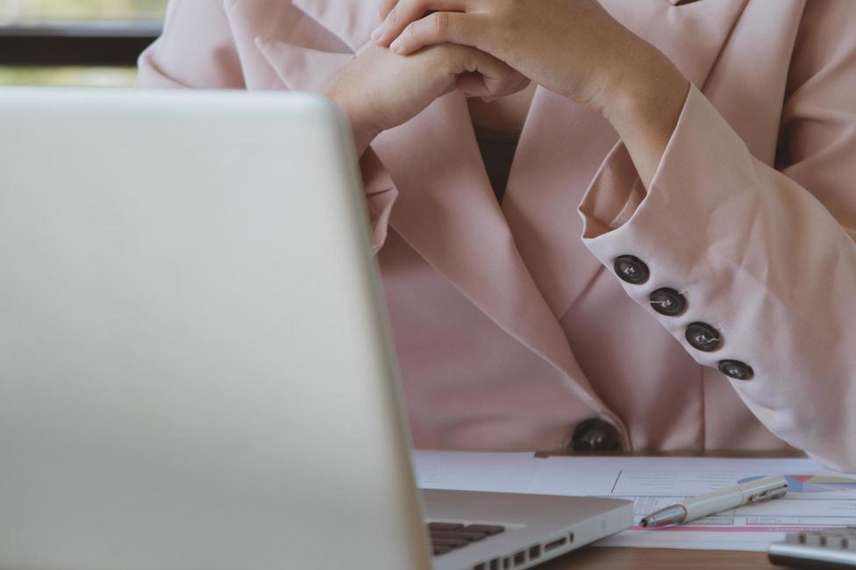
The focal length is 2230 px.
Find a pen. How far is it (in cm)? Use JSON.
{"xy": [717, 502], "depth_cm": 115.8}
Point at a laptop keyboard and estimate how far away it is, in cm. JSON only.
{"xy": [456, 535], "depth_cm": 104.1}
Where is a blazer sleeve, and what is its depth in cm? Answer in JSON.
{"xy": [811, 217], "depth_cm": 128.1}
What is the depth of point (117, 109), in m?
0.926
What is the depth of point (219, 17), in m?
1.488
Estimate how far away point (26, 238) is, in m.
0.946
